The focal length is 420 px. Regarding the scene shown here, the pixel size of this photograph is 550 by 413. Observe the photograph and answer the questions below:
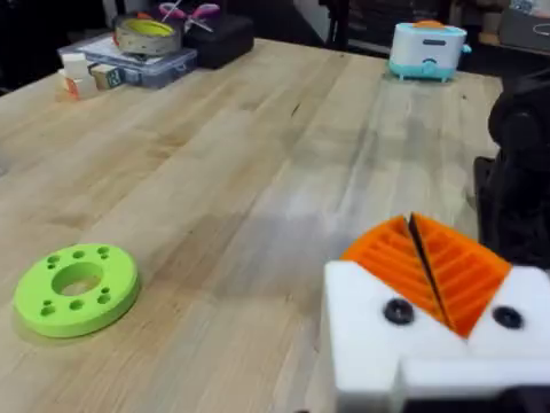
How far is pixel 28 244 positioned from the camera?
40.8cm

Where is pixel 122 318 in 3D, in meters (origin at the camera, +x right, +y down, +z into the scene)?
(-0.121, 0.089, 0.342)

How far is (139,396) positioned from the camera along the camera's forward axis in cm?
29.0

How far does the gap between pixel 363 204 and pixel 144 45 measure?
0.47 metres

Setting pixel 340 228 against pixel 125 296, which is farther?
pixel 340 228

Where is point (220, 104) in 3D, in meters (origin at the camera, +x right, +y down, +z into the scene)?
(-0.085, -0.161, 0.672)

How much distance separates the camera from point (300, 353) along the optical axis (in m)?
0.32

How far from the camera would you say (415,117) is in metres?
0.67

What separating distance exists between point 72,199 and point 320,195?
26.9 cm

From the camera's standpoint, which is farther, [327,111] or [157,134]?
[327,111]

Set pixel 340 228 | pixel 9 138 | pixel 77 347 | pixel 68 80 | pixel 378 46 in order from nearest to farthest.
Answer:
1. pixel 77 347
2. pixel 340 228
3. pixel 9 138
4. pixel 68 80
5. pixel 378 46

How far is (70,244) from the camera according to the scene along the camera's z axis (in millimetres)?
409

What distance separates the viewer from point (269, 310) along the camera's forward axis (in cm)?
35.0

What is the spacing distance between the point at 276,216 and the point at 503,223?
0.801 feet

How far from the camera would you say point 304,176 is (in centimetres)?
51.7

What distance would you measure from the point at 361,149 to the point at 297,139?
0.09 m

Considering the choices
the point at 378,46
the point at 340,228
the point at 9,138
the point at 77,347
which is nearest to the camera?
the point at 77,347

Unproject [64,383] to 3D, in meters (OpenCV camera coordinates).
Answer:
(-0.143, 0.121, 0.297)

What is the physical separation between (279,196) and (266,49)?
543mm

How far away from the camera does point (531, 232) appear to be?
42.1cm

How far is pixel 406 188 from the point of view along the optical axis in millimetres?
501

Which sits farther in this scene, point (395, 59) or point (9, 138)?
point (395, 59)

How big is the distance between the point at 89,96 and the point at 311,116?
13.54 inches
